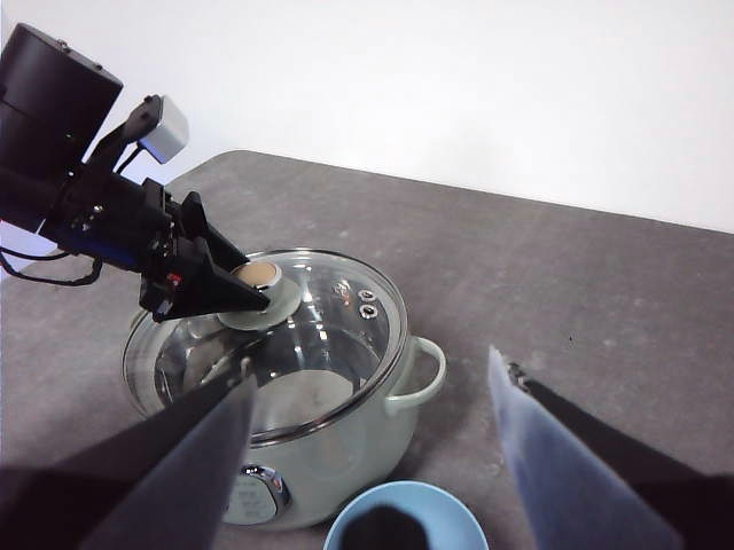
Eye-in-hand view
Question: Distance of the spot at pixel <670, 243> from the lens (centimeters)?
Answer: 70

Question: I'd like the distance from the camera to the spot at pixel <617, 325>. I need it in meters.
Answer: 0.59

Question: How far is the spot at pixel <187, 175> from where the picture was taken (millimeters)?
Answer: 1021

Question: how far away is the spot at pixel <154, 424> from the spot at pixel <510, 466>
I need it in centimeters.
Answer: 8

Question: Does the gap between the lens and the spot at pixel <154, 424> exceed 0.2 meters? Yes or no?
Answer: no

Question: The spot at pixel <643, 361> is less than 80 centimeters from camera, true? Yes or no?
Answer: yes

